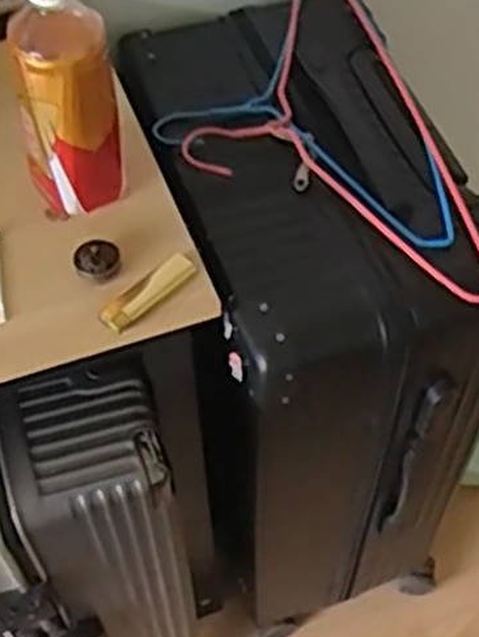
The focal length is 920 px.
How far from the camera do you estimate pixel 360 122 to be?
0.852m

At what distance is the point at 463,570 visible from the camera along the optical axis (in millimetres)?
1278

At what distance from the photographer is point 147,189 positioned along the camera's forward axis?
74.3cm

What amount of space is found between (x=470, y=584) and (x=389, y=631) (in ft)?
0.466

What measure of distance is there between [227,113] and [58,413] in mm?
316

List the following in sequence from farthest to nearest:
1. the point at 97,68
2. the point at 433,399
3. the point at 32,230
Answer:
the point at 433,399 > the point at 32,230 > the point at 97,68

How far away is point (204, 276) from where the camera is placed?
2.327 feet

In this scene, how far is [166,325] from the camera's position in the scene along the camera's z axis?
2.251 ft

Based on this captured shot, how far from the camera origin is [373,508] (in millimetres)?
959

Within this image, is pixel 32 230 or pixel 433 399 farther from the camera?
pixel 433 399

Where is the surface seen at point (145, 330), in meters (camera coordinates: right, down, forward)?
(-0.068, 0.010, 0.683)

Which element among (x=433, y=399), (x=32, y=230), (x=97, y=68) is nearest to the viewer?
(x=97, y=68)

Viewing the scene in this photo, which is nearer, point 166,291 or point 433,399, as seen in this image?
point 166,291

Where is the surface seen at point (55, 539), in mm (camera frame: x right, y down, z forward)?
(-146, 176, 718)

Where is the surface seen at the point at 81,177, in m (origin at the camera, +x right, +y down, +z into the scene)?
(-0.117, -0.103, 0.709)

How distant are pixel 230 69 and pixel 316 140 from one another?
0.156m

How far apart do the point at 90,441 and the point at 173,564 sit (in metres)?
0.195

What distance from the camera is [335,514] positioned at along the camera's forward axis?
3.139ft

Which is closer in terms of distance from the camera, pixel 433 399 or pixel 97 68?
pixel 97 68

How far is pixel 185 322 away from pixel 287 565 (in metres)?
0.480

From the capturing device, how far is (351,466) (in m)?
0.867

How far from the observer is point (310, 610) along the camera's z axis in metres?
1.160

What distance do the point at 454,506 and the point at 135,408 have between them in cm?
75.3
